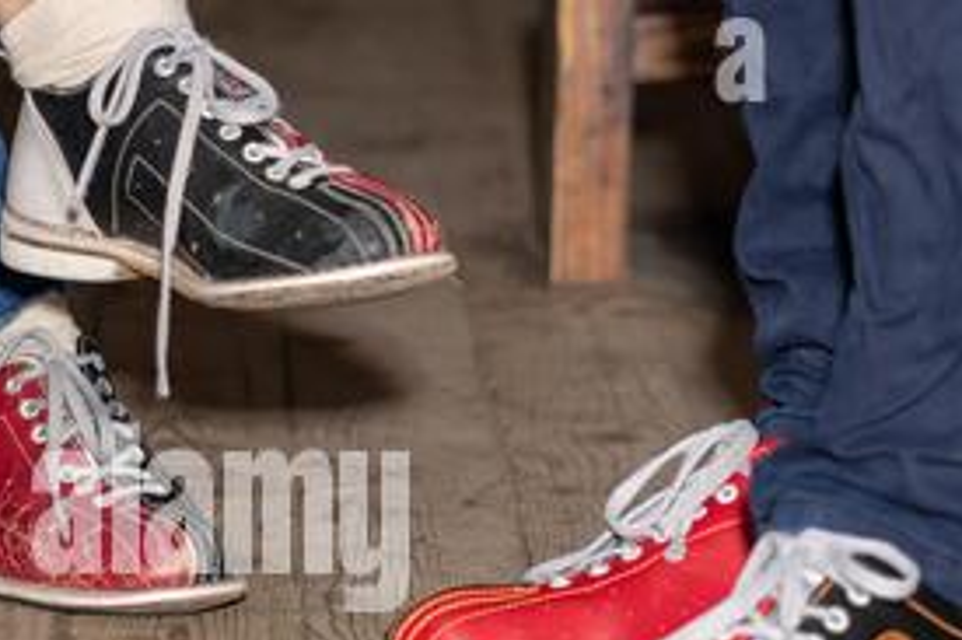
Prompt: Depth to the white shoe sole near (190, 285), please. Report lengths in meters. No need to be exact.
Response: 2.2 m

Prompt: Camera distance of the red and black bowling shoe near (589, 592)? Report lengths in meters. No need to be exact.
Response: 2.2 m

